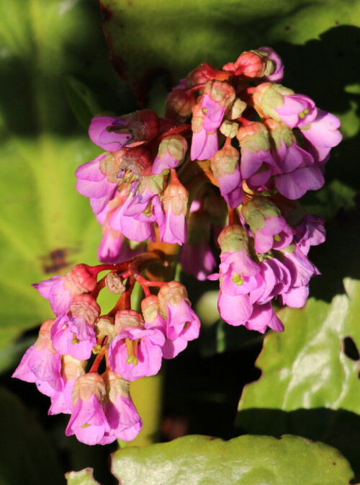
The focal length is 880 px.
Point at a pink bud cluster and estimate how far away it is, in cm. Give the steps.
Position in the image: (108, 339)
Endpoints: (66, 433), (154, 256)
Size in the image = √((154 − 66)² + (433 − 256)²) = 198 px
Physical size ≈ 5.6 cm
Distance from the camera = focal length × physical size ÷ size in the image = 880 × 5.6 ÷ 198 = 24.9 cm
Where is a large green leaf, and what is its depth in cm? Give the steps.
Position in the image: (231, 461)
Endpoints: (112, 463), (345, 461)
Size in the image = √((345 − 112)² + (463 − 461)²) = 233 px
Physical size ≈ 7.1 cm
Distance from the camera = focal length × physical size ÷ size in the image = 880 × 7.1 ÷ 233 = 26.8 cm
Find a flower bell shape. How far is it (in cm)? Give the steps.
Position in the image: (42, 363)
Endpoints: (42, 393), (45, 321)
Size in the image = √((45 − 42)² + (393 − 321)²) = 72 px
Physical size ≈ 2.1 cm
Distance from the camera = focal length × physical size ÷ size in the image = 880 × 2.1 ÷ 72 = 25.7 cm
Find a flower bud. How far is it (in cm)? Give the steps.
Position in the image: (170, 153)
Endpoints: (154, 174), (182, 136)
Size in the image = √((182 − 154)² + (174 − 136)²) = 47 px
Physical size ≈ 1.3 cm
Distance from the camera = focal length × physical size ÷ size in the image = 880 × 1.3 ÷ 47 = 24.3 cm
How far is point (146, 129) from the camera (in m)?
0.242
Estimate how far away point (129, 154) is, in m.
0.242
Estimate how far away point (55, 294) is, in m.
0.249
